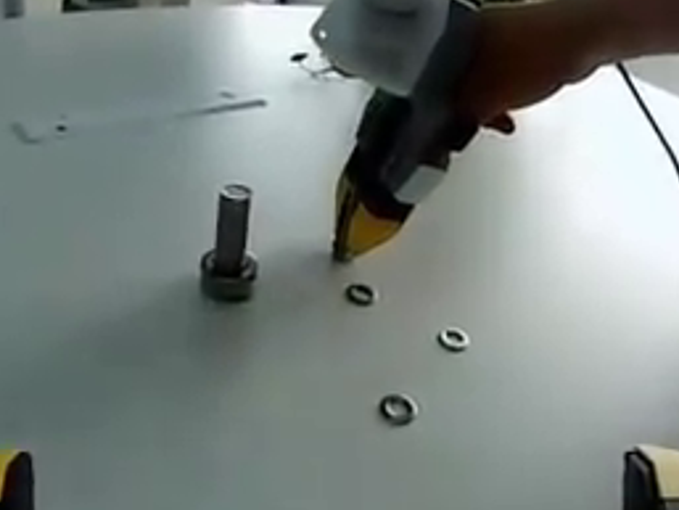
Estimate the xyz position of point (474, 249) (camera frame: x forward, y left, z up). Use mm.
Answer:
(460, -113, 4)

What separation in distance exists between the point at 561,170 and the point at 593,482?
502mm

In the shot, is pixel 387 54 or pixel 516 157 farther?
pixel 516 157

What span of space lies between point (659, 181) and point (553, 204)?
0.325 metres

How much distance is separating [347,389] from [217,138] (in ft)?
1.124

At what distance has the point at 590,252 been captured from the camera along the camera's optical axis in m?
0.503

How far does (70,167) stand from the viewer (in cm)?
43.9

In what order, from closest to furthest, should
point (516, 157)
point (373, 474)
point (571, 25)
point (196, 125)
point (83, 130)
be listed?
point (373, 474) < point (571, 25) < point (83, 130) < point (196, 125) < point (516, 157)

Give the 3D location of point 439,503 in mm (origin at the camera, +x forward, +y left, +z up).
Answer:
(247, -49, -119)

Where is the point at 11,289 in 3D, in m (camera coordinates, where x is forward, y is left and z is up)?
(0.301, 0.200, -0.024)

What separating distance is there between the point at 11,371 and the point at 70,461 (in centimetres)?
6.6

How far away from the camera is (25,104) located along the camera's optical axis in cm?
54.0

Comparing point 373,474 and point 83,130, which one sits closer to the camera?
point 373,474

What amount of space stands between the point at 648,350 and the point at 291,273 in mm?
280

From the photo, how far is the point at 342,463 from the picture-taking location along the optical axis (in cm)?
25.7

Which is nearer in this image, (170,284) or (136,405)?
(136,405)

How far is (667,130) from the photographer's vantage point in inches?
43.69

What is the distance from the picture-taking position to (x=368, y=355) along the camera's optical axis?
1.075 feet

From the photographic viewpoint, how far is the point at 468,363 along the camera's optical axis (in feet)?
1.112

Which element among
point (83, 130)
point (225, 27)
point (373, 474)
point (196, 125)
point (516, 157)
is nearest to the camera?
point (373, 474)

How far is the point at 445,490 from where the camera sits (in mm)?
255

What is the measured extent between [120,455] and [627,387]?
1.043ft

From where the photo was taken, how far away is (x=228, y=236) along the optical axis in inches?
12.64
